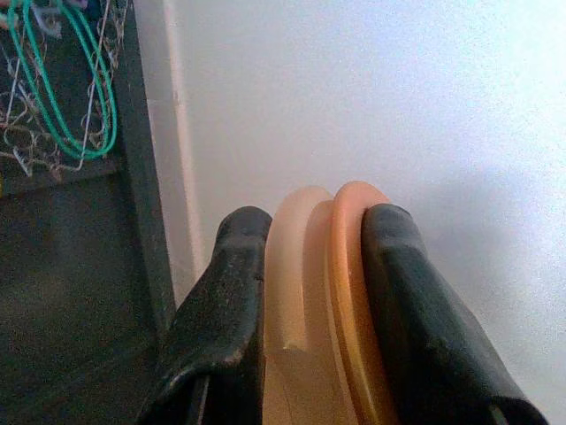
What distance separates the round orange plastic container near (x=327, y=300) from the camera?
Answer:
roughly 7.1 cm
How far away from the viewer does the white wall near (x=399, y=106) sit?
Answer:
roughly 36.7 cm
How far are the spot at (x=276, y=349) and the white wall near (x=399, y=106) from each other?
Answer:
roughly 34.8 cm
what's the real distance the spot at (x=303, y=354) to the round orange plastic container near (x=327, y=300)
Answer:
roughly 1.1 cm
